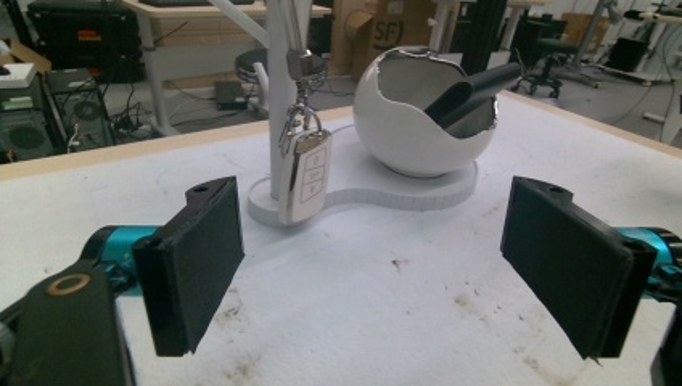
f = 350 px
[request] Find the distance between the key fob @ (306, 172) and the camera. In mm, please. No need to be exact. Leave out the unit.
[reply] 243
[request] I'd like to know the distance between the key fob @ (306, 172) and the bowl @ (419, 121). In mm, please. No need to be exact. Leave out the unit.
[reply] 103
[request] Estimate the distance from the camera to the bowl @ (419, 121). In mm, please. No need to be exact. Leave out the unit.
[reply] 279
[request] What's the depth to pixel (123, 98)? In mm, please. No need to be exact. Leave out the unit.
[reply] 2067
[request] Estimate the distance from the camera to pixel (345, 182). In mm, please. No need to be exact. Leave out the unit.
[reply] 319
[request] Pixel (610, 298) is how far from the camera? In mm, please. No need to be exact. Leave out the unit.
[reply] 67
